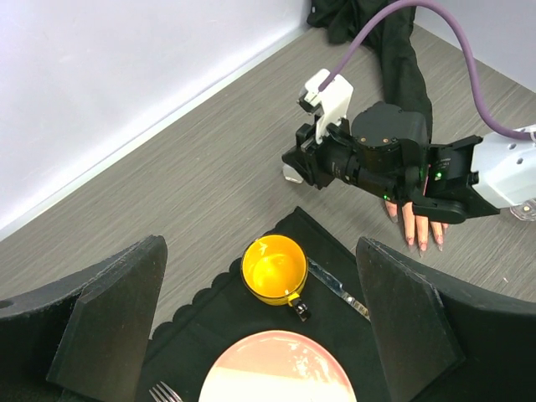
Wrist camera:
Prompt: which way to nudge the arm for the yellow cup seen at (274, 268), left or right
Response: Right.

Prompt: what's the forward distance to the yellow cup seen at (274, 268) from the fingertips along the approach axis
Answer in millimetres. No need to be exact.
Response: 165 mm.

